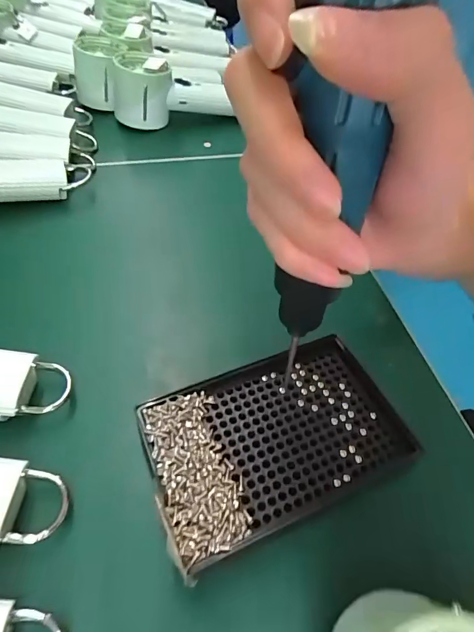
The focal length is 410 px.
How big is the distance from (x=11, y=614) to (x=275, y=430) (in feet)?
0.48

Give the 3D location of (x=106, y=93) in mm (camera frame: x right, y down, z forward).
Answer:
(-154, -262, 481)

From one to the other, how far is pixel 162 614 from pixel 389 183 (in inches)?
9.03

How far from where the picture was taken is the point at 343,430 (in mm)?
238

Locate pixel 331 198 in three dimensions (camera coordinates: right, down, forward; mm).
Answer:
(30, -37, 128)

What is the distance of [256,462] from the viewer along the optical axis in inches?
8.80

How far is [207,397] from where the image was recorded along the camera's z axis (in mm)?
247

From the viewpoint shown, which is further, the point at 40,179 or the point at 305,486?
the point at 40,179

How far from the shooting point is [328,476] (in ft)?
0.72

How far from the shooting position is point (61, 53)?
54.1cm

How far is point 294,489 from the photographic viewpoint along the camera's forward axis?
0.21 m

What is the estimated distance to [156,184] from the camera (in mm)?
437

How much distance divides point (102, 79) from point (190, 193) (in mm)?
175

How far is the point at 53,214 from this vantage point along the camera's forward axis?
1.288 feet

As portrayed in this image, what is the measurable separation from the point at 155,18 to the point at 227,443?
639mm

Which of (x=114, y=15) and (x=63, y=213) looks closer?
(x=63, y=213)

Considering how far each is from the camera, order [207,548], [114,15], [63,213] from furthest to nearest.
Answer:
[114,15] → [63,213] → [207,548]

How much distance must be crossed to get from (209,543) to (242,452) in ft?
0.17

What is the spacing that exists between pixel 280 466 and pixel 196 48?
0.59 meters

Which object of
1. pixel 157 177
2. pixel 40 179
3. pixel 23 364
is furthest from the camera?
pixel 157 177

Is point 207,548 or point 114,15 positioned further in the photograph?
point 114,15

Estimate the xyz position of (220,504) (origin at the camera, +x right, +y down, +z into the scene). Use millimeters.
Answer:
(-8, 92, 199)

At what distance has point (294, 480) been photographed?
218 mm
